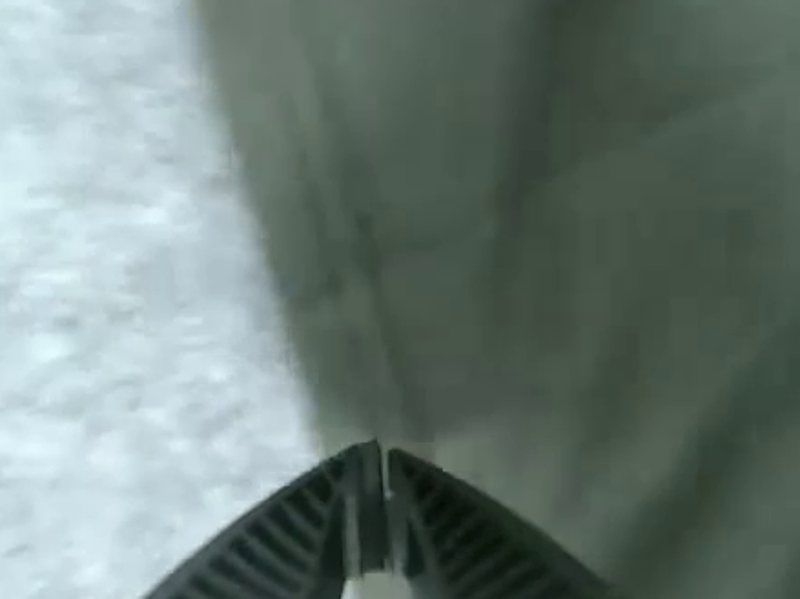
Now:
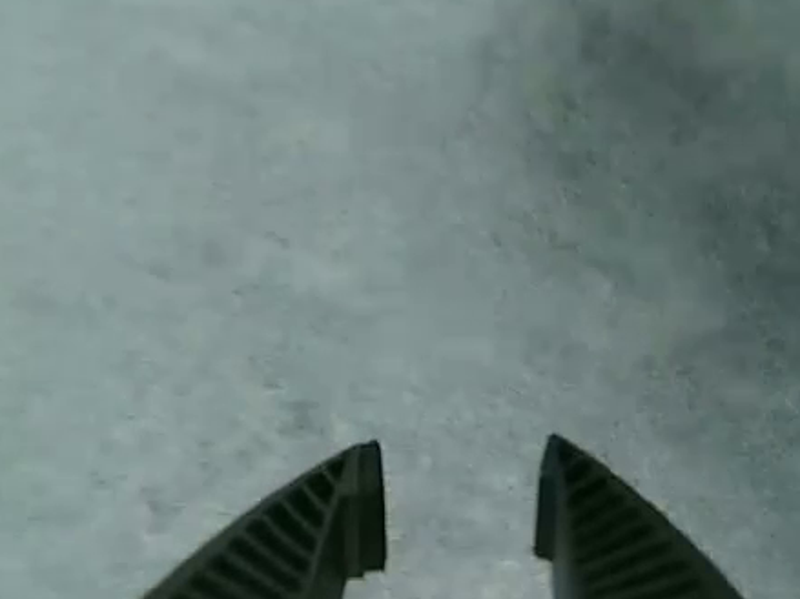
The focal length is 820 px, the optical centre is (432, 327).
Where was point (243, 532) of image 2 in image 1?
on the gripper
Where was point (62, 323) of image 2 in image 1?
out of view
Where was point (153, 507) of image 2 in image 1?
out of view
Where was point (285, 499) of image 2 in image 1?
on the gripper
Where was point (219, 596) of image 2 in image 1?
on the gripper
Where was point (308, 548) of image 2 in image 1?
on the gripper
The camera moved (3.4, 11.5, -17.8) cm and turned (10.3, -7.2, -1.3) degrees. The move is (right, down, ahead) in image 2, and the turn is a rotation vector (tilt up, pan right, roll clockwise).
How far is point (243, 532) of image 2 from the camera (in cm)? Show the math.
Match in image 1: it moves with the camera, so can't triangulate
Depth by eye ~ 10.7 cm
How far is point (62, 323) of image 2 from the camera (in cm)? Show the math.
Match in image 1: out of view, so can't triangulate
Depth by eye ~ 34.8 cm
